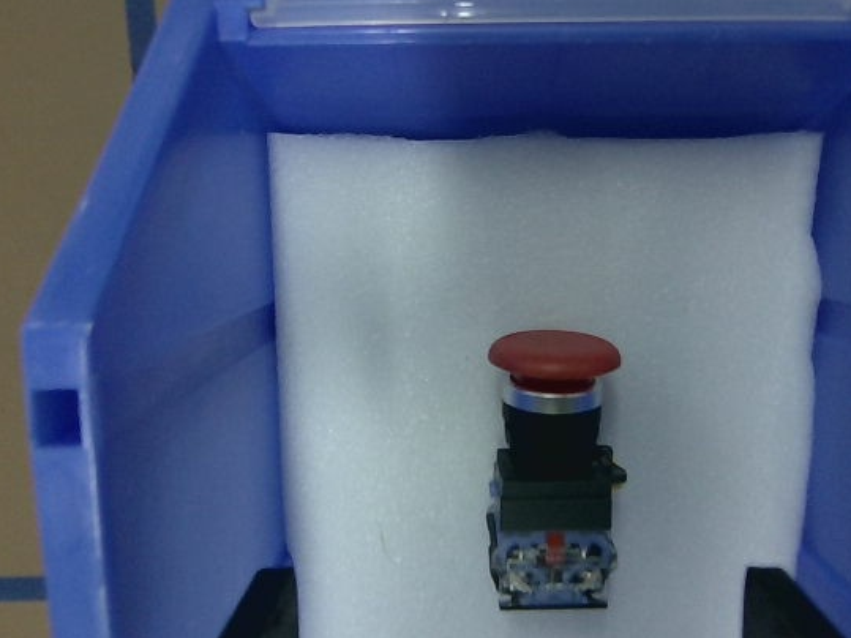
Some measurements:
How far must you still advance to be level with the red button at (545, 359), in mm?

Approximately 48 millimeters.

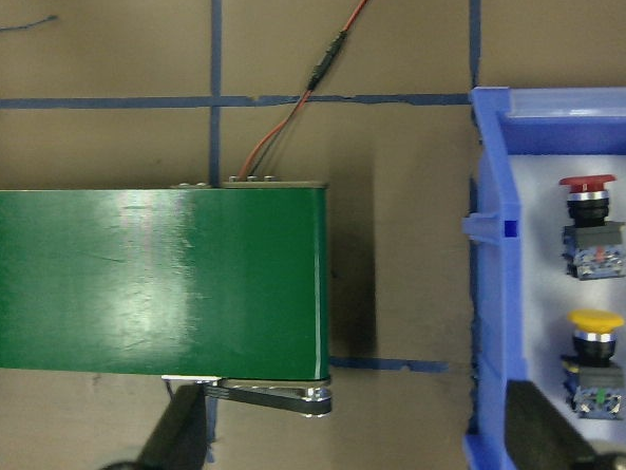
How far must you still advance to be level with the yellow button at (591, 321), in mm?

Approximately 200 millimeters.

